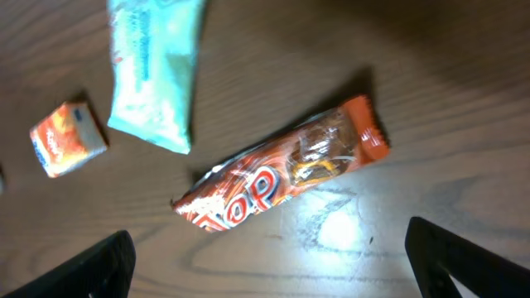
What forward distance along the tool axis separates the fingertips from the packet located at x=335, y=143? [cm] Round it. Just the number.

8

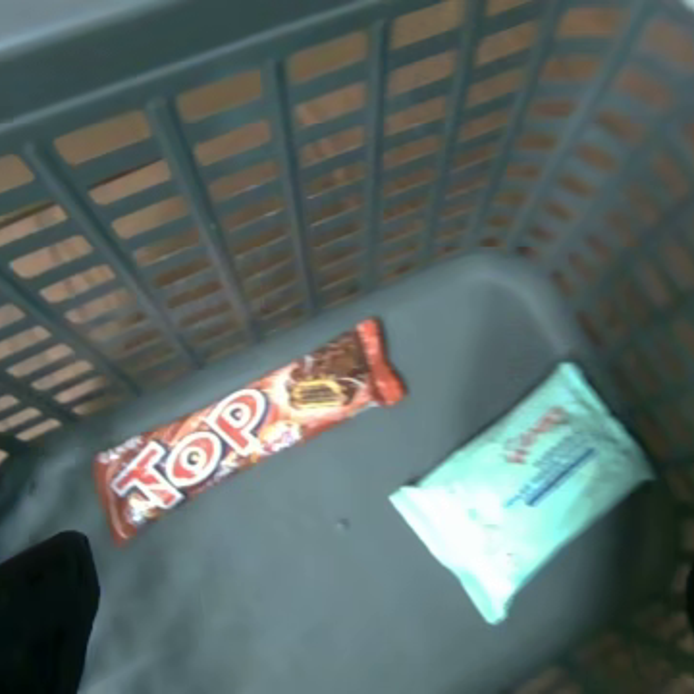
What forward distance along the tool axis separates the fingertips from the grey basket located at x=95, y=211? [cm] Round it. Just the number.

13

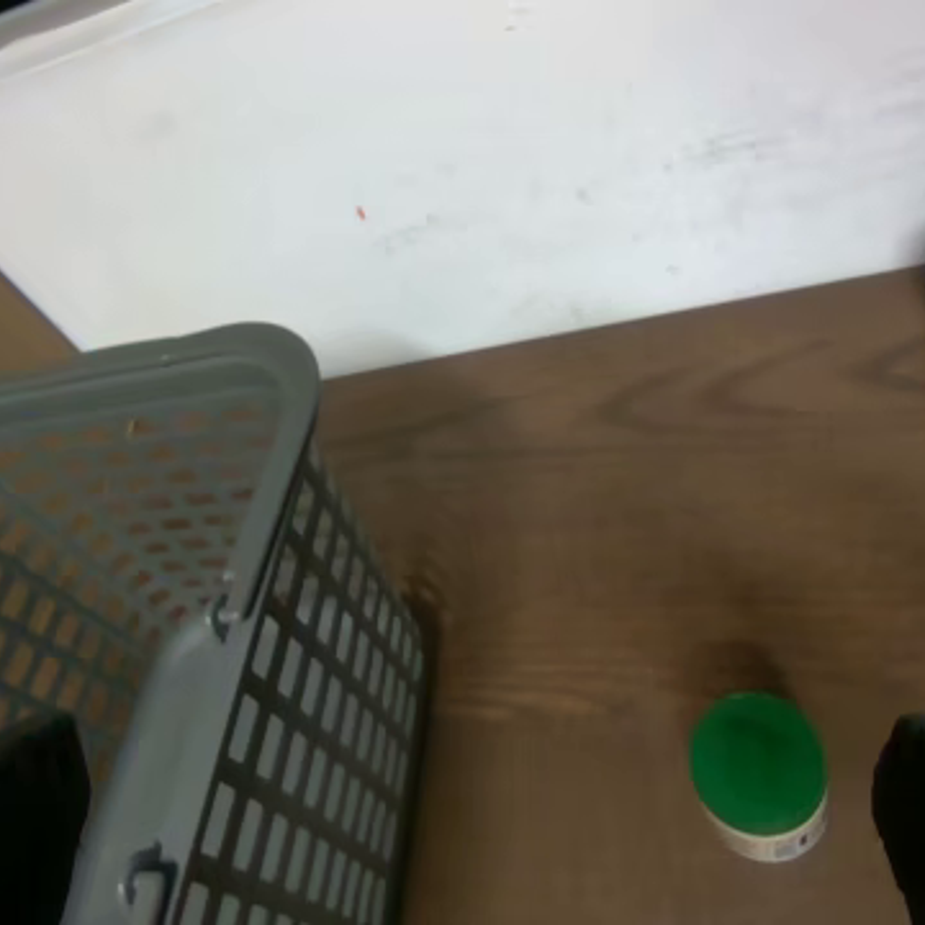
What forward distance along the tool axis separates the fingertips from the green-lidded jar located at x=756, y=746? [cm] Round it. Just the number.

24

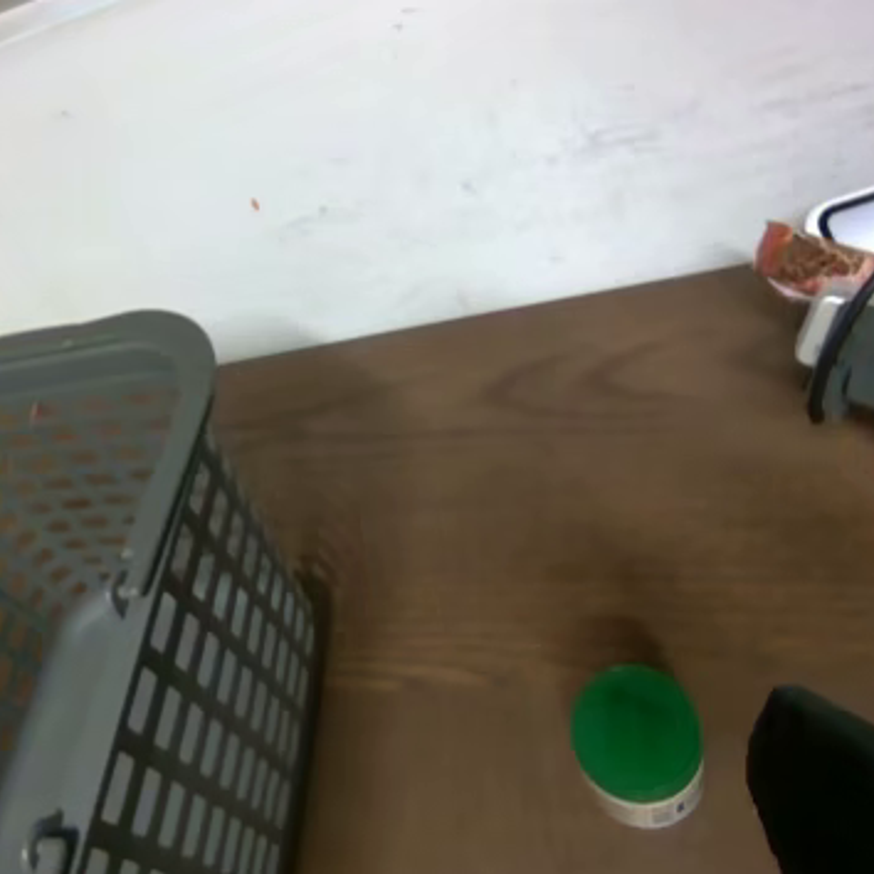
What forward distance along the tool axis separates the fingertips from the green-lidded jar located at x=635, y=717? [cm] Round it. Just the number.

24

